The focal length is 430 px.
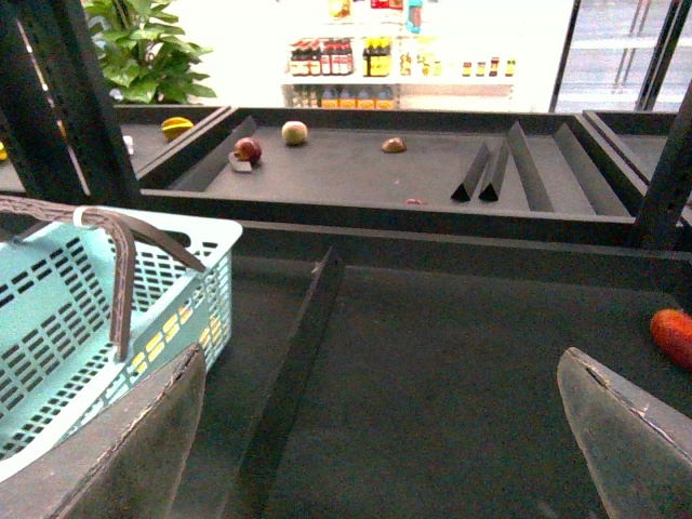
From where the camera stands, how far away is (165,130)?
1506mm

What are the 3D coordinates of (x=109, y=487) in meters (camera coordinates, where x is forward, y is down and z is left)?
(0.065, 0.034, 0.036)

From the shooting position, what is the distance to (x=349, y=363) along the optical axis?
0.626 metres

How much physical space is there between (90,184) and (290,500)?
0.767 m

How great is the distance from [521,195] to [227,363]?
2.745 feet

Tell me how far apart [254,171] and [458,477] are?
990 mm

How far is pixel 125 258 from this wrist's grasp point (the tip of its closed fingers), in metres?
0.323

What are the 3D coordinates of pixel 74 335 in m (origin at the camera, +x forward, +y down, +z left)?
(0.624, 0.104, 0.398)

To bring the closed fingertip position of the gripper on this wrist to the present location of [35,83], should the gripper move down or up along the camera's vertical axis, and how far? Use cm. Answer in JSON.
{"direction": "up", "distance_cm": 34.5}

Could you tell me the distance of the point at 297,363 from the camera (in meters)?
0.589

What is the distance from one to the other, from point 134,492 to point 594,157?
1.342 metres

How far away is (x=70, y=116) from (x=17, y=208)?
0.490 meters

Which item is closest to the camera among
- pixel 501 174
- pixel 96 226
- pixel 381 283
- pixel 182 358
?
pixel 182 358

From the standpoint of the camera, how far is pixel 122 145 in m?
0.898

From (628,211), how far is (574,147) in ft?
1.334

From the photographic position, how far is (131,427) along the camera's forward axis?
7.1 centimetres

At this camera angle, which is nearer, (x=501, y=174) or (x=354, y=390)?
(x=354, y=390)

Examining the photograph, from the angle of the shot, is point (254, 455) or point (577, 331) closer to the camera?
point (254, 455)

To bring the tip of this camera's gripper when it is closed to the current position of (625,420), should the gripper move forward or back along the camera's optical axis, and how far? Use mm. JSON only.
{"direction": "back", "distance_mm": 22}

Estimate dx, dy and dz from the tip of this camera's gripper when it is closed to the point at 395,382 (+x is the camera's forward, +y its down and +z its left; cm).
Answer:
(49.8, 14.1, -6.0)

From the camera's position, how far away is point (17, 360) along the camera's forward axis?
548 millimetres

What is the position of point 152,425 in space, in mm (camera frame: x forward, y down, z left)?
(75, 28, 34)

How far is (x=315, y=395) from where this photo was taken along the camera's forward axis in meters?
0.580

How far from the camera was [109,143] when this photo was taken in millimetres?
861

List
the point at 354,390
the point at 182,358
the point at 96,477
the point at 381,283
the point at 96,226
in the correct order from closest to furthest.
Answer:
the point at 96,477 < the point at 182,358 < the point at 96,226 < the point at 354,390 < the point at 381,283

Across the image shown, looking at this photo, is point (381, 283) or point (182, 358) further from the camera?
point (381, 283)

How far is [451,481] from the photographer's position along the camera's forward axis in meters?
0.483
